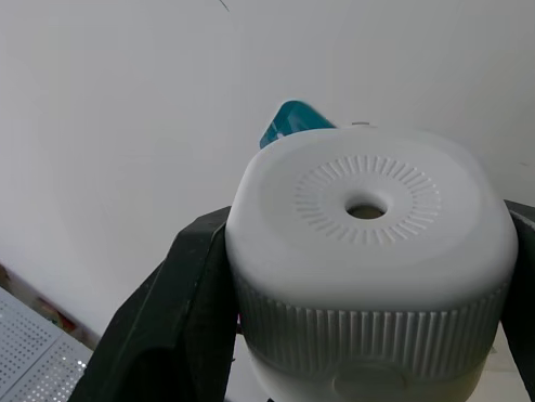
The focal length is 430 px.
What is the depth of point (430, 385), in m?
0.076
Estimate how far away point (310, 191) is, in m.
0.086
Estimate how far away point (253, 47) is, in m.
0.283
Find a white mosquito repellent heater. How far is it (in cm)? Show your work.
Pixel: (373, 236)
Edges: (234, 275), (510, 275)
Size in pixels = 510 - 234 = 276 px
Real size: about 4.7 cm
Depth = focal length * real size / size in pixels = 430 * 4.7 / 276 = 7.3 cm
